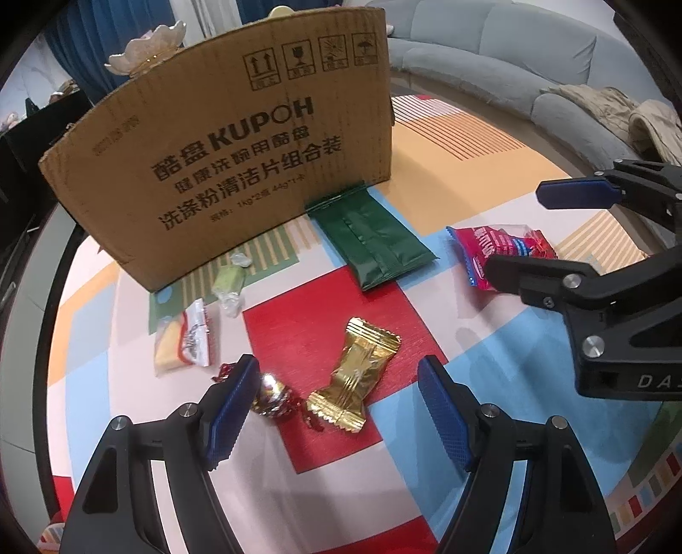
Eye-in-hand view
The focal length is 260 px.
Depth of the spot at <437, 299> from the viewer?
About 14.8 cm from the camera.
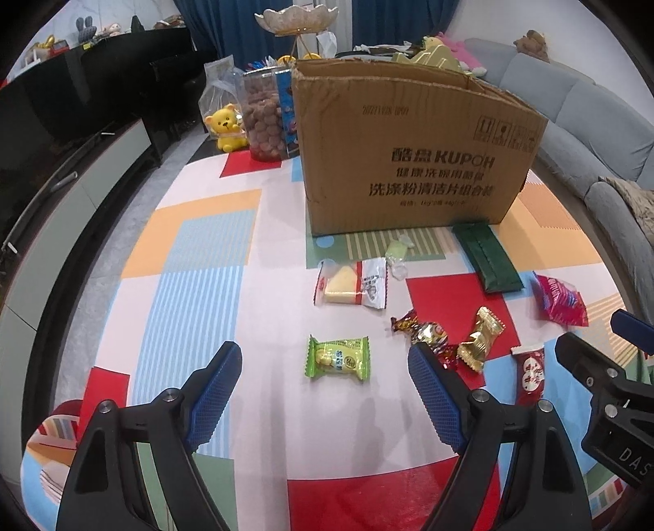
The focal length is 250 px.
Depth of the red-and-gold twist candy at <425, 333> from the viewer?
About 16.4 cm from the camera.
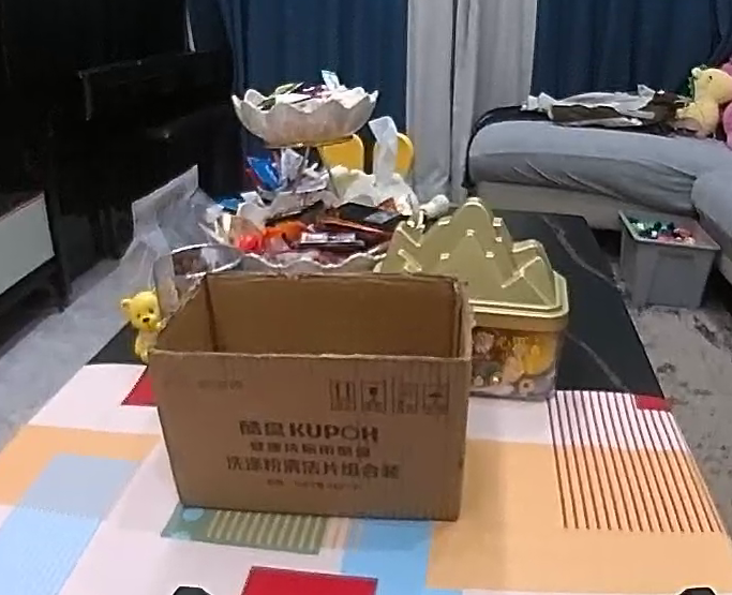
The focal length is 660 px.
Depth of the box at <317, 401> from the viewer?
About 45.9 cm from the camera.
